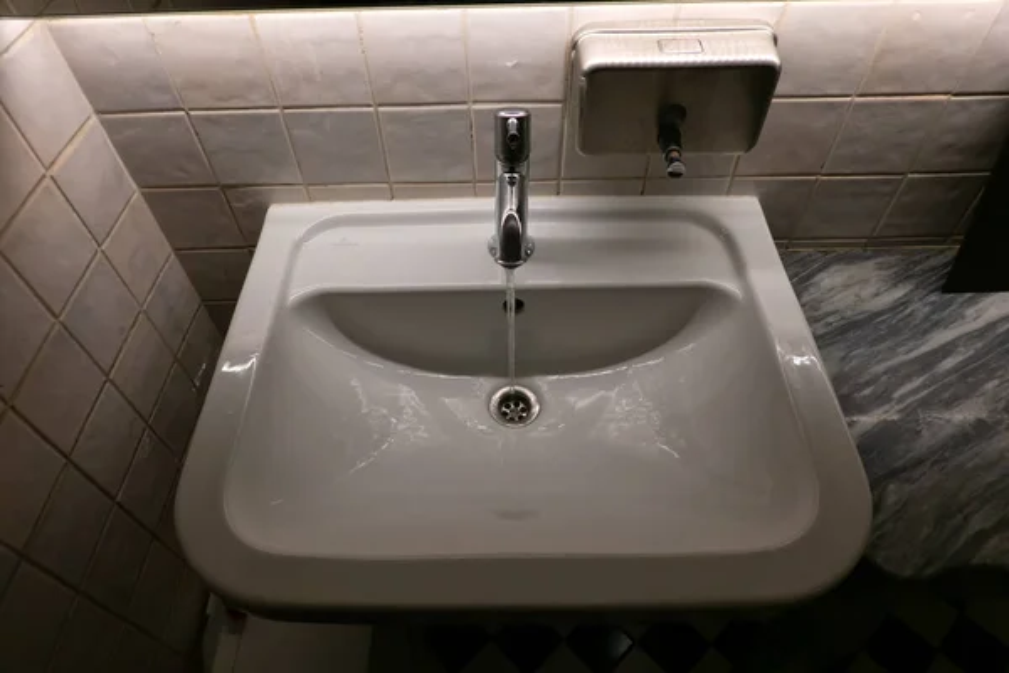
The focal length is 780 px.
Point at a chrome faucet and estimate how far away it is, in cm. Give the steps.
Location: (512, 189)
Endpoints: (510, 268), (513, 110)
Apparent size = sqrt((513 - 510)^2 + (268 - 110)^2) = 158 px
True size: about 14.4 cm
Distance from the camera = focal length * true size / apparent size = 780 * 14.4 / 158 = 71.1 cm
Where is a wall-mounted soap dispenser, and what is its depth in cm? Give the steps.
Location: (673, 88)
Endpoints: (570, 96), (777, 79)
Apparent size = sqrt((777 - 570)^2 + (96 - 79)^2) = 208 px
True size: about 19.2 cm
Distance from the camera = focal length * true size / apparent size = 780 * 19.2 / 208 = 72.0 cm
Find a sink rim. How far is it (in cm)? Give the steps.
Location: (523, 576)
Endpoints: (185, 465), (856, 455)
Apparent size = sqrt((856 - 185)^2 + (465 - 455)^2) = 671 px
True size: about 54.8 cm
Distance from the camera = focal length * true size / apparent size = 780 * 54.8 / 671 = 63.7 cm
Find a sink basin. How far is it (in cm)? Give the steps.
Location: (550, 495)
Endpoints: (202, 419), (838, 414)
Apparent size = sqrt((838 - 202)^2 + (419 - 414)^2) = 636 px
True size: about 65.8 cm
Distance from the camera = focal length * true size / apparent size = 780 * 65.8 / 636 = 80.7 cm
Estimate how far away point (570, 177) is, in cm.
86.1
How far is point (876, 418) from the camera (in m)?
0.803
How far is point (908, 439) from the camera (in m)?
0.790
